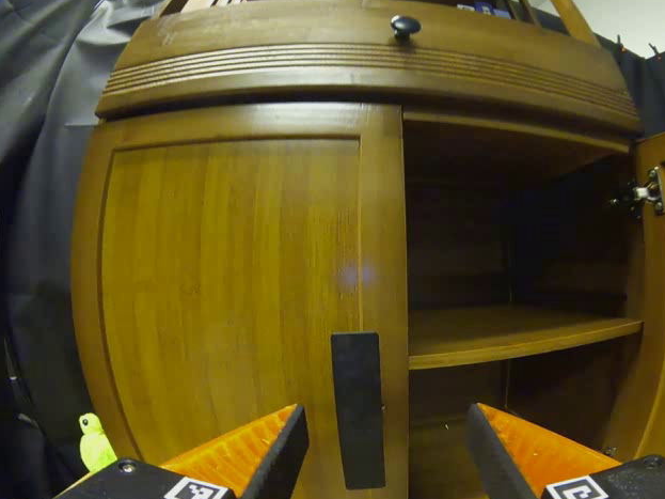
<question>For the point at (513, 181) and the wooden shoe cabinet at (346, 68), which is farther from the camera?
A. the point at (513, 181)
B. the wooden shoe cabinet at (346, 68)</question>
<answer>A. the point at (513, 181)</answer>
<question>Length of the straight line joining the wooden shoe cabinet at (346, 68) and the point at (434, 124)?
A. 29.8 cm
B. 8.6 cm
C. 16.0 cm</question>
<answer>B. 8.6 cm</answer>
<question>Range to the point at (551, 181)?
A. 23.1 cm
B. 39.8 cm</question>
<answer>B. 39.8 cm</answer>
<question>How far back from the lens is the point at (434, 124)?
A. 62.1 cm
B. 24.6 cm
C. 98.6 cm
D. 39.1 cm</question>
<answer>B. 24.6 cm</answer>
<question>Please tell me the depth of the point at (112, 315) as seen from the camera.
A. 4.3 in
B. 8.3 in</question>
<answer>B. 8.3 in</answer>
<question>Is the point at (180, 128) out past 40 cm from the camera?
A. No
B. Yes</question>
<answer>A. No</answer>
